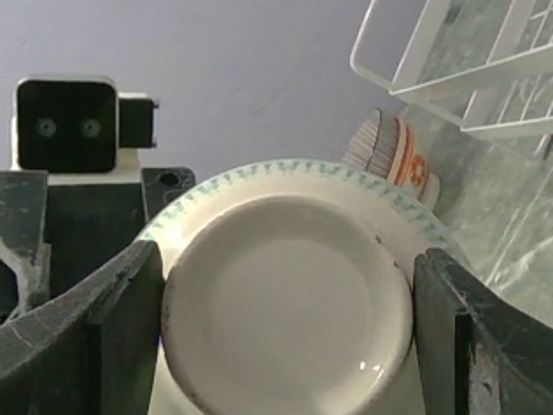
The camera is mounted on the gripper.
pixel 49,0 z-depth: 76.0 cm
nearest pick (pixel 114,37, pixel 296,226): pixel 296,226
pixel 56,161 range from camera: 29.6 cm
